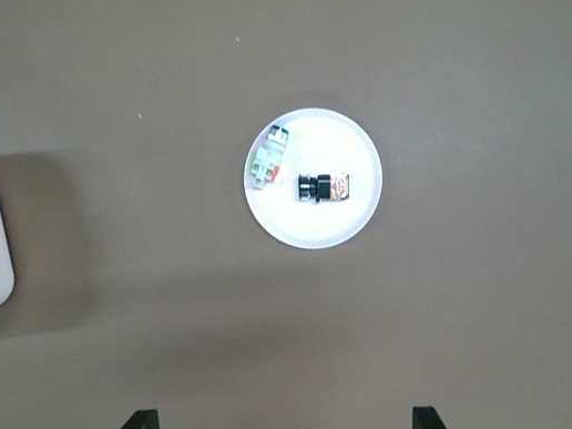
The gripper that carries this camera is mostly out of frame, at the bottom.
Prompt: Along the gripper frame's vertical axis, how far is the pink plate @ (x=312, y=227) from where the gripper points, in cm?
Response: You'd move 5.4 centimeters up.

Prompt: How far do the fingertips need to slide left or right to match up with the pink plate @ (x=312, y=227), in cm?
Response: Roughly 1.2 centimeters right.

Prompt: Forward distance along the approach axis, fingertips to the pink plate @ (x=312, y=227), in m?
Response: 0.440 meters from the fingertips.

